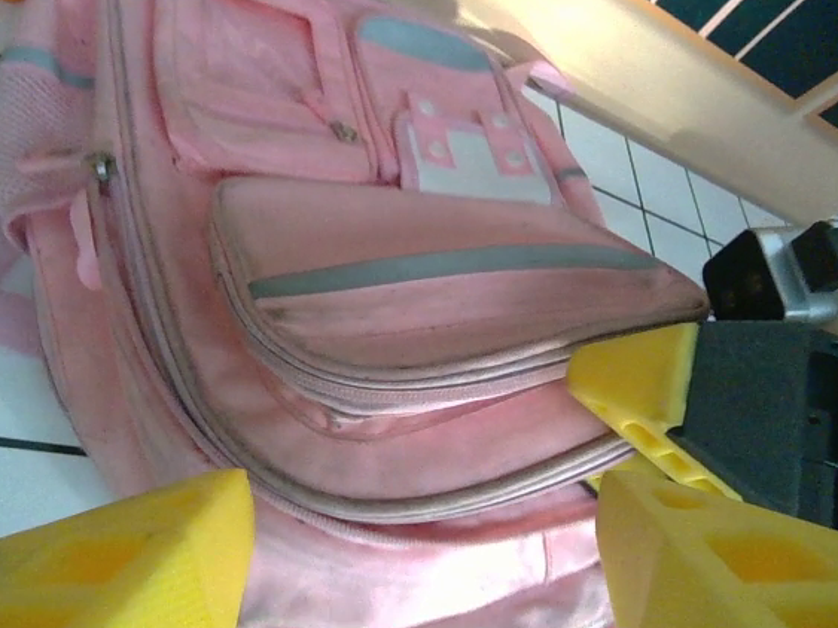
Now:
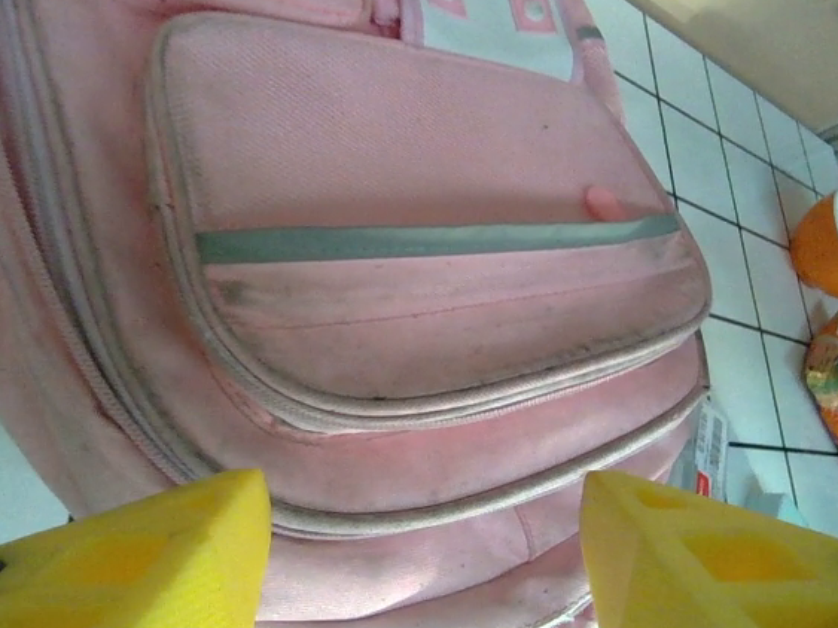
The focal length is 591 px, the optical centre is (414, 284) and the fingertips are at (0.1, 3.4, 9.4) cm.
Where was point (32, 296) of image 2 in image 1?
[141, 372]
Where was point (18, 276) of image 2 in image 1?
[132, 359]
